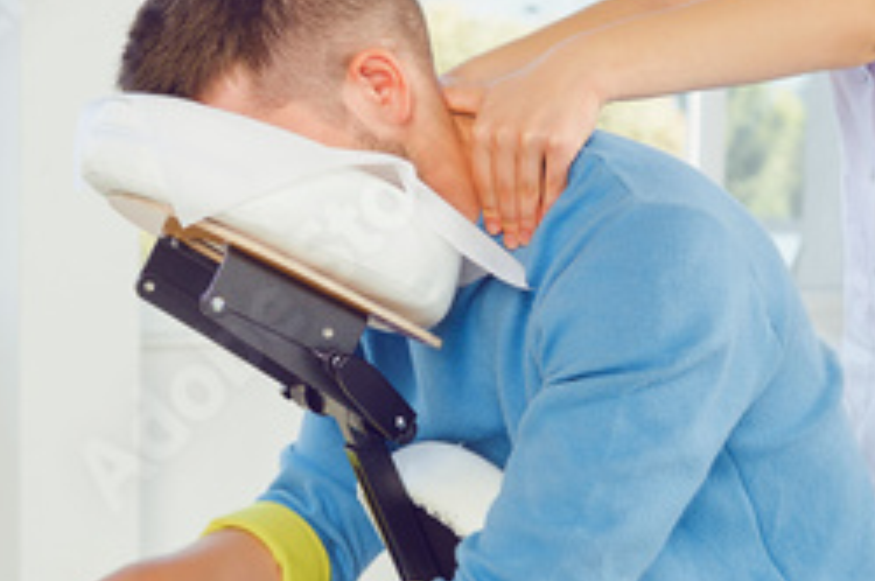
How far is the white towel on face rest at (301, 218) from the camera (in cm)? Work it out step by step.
Opposite edges: (85, 114), (529, 289)
Physical size ~ 26.0 cm
Apparent size = sqrt((529 - 85)**2 + (289 - 114)**2) = 477 px
Focal length ~ 1610 px
Depth = focal length * physical size / apparent size = 1610 * 26.0 / 477 = 87.8 cm
